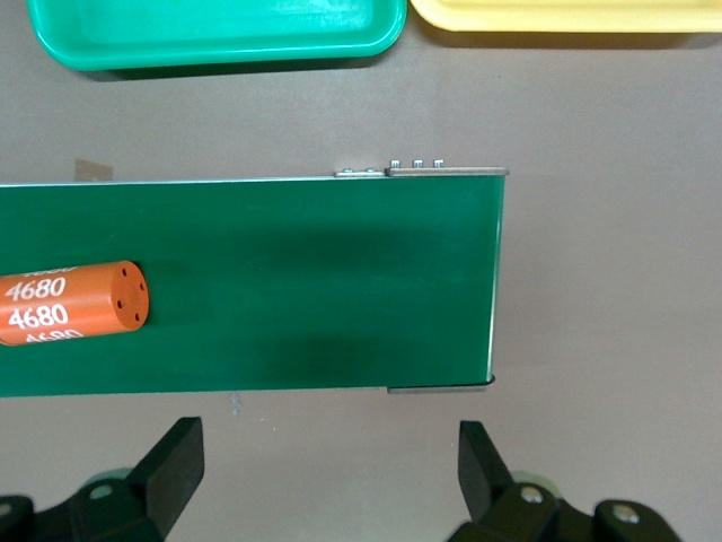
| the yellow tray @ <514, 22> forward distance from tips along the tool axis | 6.1 inches |
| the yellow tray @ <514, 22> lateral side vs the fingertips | Right |
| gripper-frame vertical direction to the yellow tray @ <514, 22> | Up |
